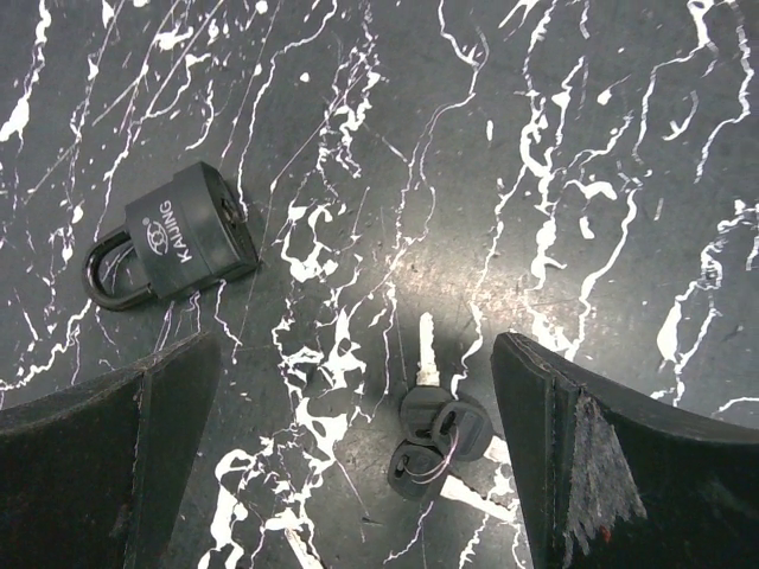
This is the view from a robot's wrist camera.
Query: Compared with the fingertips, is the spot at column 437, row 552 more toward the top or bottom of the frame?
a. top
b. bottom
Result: b.
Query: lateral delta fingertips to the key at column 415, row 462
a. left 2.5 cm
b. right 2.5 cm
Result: b.
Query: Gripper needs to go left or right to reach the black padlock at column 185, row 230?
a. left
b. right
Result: a.
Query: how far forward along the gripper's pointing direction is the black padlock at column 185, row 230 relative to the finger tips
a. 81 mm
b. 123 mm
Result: a.
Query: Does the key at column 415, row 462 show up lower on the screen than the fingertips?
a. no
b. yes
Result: b.
